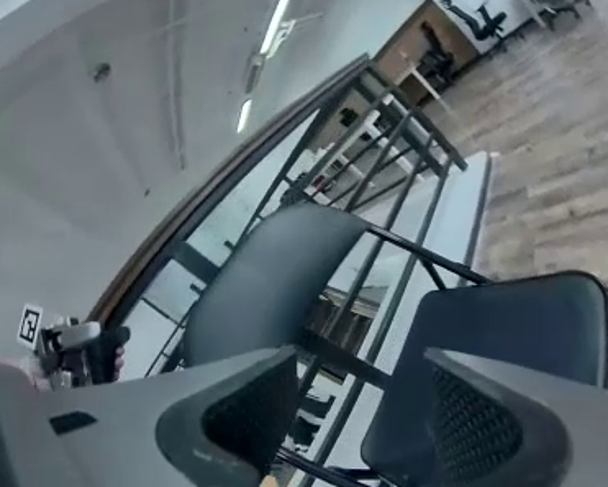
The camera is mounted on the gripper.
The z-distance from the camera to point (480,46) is 2.7 meters.
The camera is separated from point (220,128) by 6.1 meters.
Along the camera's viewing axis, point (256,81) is 4.5 meters out.
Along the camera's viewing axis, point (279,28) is 3.5 meters out.
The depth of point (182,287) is 6.1 meters.
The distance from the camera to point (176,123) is 4.4 meters.
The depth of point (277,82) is 5.9 meters.
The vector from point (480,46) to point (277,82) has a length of 4.9 meters.
